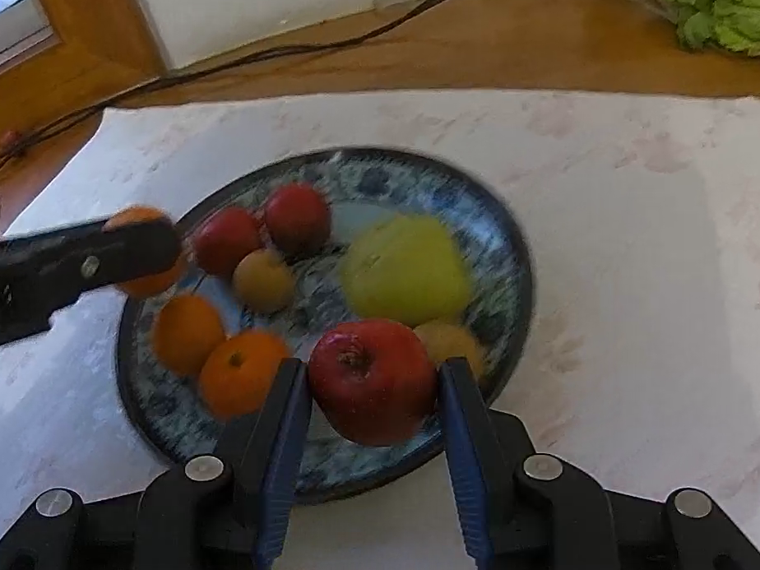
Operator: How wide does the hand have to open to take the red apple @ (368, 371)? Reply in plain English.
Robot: That'd be about 2.7 cm.
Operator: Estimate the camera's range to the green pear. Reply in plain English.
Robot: I'd estimate 16.3 cm.
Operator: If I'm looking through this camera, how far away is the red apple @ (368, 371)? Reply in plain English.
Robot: Estimated at 10.8 cm.
